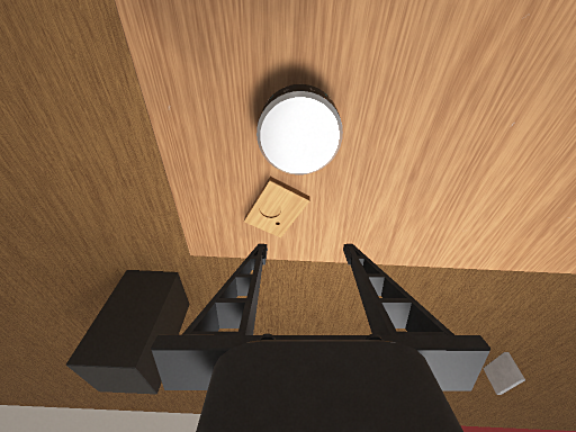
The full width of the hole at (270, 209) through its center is 2.9cm.
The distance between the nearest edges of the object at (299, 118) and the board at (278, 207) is 2.9cm.
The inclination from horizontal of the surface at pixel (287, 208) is 2 degrees.
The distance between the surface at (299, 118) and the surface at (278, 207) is 13.1cm.
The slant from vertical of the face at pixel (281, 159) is 90 degrees.
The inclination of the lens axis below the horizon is 51 degrees.
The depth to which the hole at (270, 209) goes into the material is 0.3cm.
